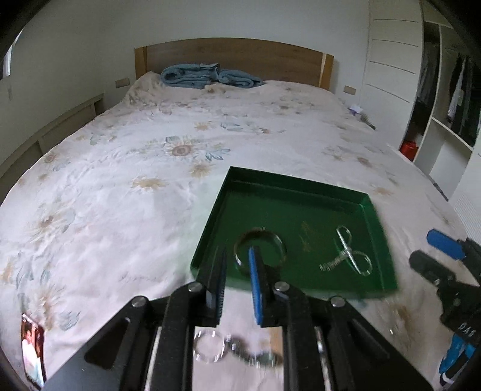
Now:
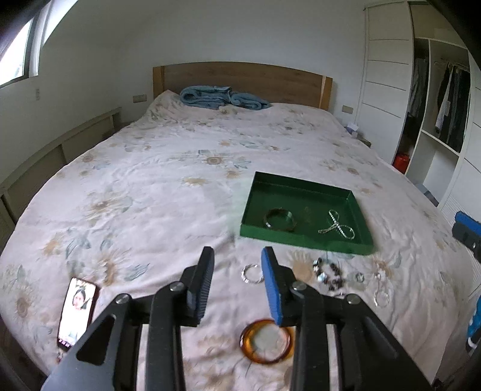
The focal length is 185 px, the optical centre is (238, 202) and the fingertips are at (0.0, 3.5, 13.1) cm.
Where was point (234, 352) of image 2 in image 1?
out of view
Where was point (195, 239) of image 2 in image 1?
[131, 283]
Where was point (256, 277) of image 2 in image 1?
[214, 350]
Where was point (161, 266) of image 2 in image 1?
[92, 318]
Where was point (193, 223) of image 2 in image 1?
[132, 255]
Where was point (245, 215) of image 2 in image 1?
[204, 242]
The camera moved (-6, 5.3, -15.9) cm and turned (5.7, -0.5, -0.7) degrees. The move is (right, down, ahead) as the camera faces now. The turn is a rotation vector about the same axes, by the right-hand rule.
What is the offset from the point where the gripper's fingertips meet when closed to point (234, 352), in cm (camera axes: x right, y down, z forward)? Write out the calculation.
Same point in image 1: out of view, so can't triangulate
Depth ≈ 19.5 cm
Right of the camera ≈ -0.6 cm
Down from the camera ≈ 20.9 cm
From the fingertips = (right, down, depth) - fingertips = (-0.6, 20.9, 19.5) - (0.0, 3.5, 13.1) = (-0.6, 17.4, 6.4) cm
Between the fingers? no
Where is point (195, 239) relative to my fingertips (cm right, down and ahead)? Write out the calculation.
Same point in image 1: (131, 283)
Lens distortion: too large to triangulate
Depth ≈ 34.9 cm
Right of the camera ≈ -8.3 cm
Down from the camera ≈ 7.3 cm
From the fingertips = (right, down, depth) - fingertips = (-8.3, 7.3, 34.9) - (0.0, 3.5, 13.1) = (-8.3, 3.8, 21.8) cm
Between the fingers? no
